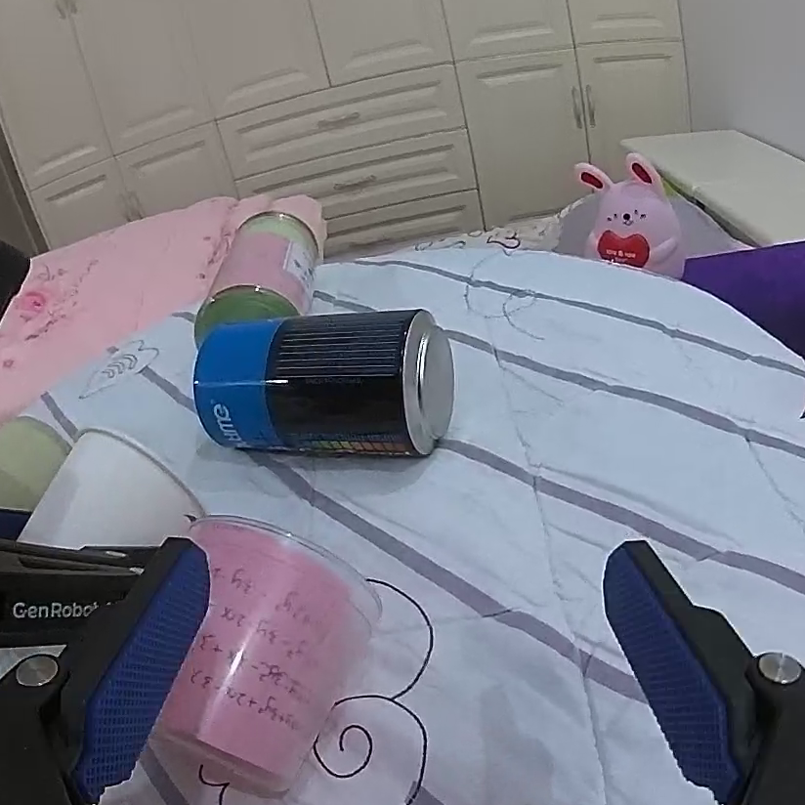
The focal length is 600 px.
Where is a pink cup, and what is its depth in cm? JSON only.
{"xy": [286, 627], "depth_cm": 15.2}
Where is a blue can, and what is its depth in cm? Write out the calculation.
Pixel: (341, 380)
Edges: (323, 315), (323, 453)
Size in pixels = 453 − 315 = 138 px
Actual size ≈ 6.1 cm
Distance = focal length × actual size ÷ size in pixels = 600 × 6.1 ÷ 138 = 26.5 cm
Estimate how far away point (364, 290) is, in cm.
41.7
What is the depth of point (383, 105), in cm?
175.7
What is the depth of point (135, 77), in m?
1.654
